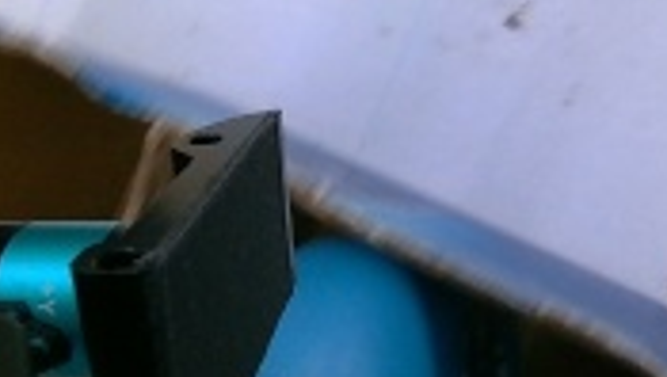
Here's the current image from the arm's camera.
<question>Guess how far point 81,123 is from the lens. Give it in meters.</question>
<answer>0.355 meters</answer>
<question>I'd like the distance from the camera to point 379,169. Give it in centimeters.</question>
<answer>36.8 centimeters</answer>
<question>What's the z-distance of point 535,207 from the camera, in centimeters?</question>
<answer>34.5 centimeters</answer>
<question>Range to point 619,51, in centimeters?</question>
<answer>33.6 centimeters</answer>
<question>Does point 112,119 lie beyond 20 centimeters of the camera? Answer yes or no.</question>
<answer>yes</answer>
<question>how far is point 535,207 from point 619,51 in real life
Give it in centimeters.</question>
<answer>7.6 centimeters</answer>
